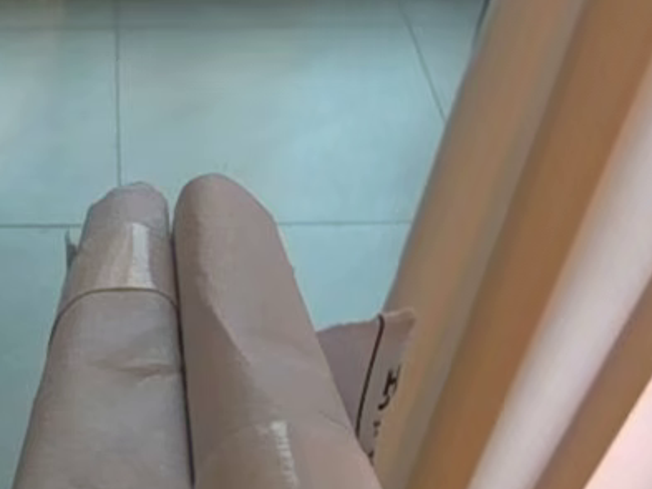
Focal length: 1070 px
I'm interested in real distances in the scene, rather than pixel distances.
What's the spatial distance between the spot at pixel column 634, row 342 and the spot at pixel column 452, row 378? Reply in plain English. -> My estimate is 11.5 centimeters.
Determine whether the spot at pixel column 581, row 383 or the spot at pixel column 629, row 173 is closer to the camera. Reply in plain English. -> That would be the spot at pixel column 629, row 173.
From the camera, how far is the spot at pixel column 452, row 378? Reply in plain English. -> Roughly 61.2 centimeters from the viewpoint.
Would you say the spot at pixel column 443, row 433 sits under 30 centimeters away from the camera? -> No
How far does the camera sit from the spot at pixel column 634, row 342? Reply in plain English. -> Roughly 65.8 centimeters.
